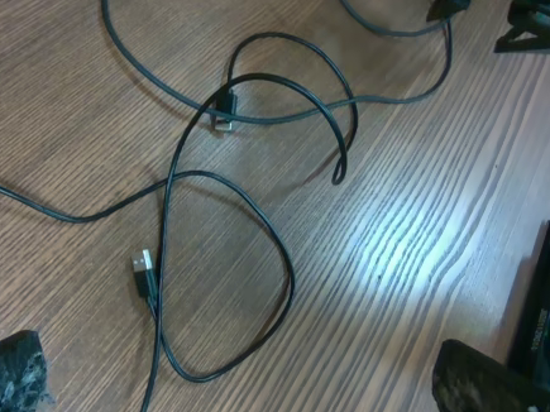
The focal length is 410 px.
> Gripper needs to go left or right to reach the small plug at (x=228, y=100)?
Going by the photo, left.
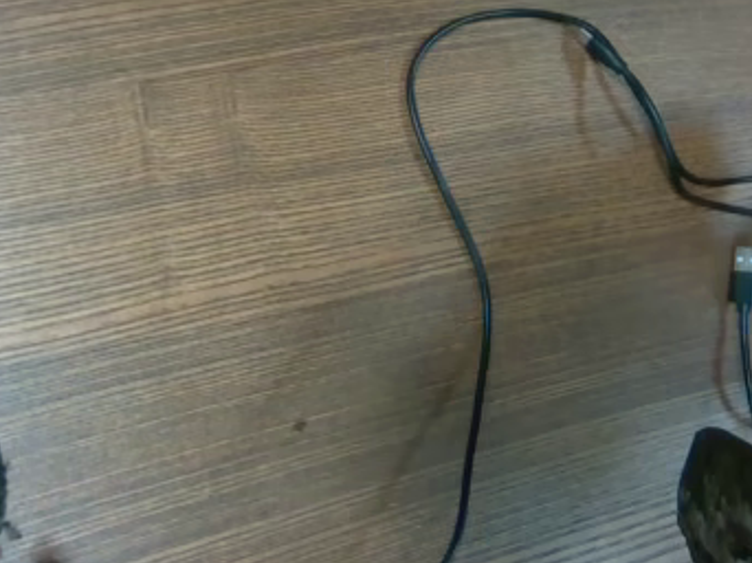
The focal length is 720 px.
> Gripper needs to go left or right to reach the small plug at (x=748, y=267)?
Going by the photo, right.
